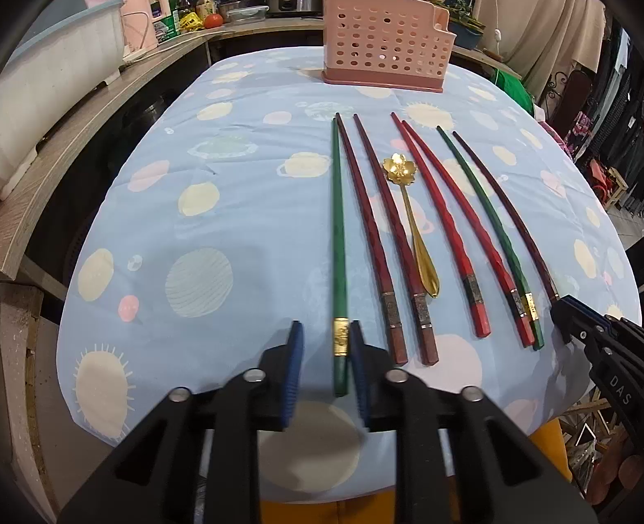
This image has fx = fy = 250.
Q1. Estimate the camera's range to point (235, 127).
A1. approx. 222 millimeters

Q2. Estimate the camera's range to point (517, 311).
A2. approx. 127 millimeters

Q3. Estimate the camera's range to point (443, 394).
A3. approx. 69 millimeters

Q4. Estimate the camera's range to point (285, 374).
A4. approx. 80 millimeters

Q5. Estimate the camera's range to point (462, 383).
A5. approx. 112 millimeters

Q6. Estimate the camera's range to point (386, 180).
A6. approx. 183 millimeters

